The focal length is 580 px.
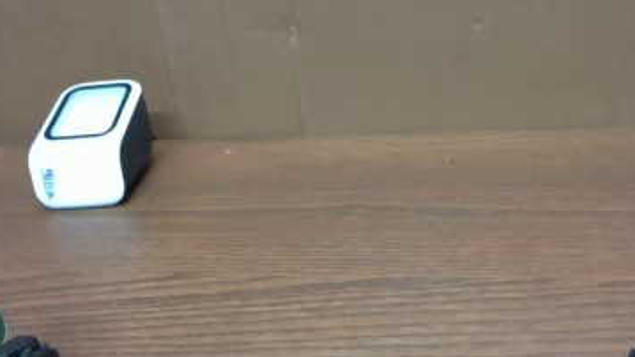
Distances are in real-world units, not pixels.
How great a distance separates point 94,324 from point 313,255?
0.530 feet

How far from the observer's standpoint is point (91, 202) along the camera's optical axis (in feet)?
1.854

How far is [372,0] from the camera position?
22.73 inches

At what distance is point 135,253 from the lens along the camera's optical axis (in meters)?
0.484

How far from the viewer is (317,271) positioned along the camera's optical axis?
1.405 ft

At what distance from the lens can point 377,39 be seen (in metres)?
0.595

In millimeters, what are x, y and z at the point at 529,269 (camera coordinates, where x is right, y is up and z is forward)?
(150, -64, 397)

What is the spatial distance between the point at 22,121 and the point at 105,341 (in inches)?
18.06

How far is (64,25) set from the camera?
2.182 ft

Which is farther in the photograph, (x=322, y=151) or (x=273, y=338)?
(x=322, y=151)

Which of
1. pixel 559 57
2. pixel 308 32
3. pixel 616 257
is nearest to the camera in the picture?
pixel 616 257

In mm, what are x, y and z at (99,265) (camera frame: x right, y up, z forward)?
(-174, -70, 475)

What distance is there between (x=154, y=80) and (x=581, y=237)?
1.600 feet

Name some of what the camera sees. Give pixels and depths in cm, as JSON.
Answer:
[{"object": "white barcode scanner", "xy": [89, 144], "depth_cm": 54.7}]

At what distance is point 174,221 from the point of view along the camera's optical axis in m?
0.522

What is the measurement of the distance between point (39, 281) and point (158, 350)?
150mm

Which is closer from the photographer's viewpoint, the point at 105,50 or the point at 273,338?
the point at 273,338

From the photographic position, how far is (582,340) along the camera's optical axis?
1.091 feet
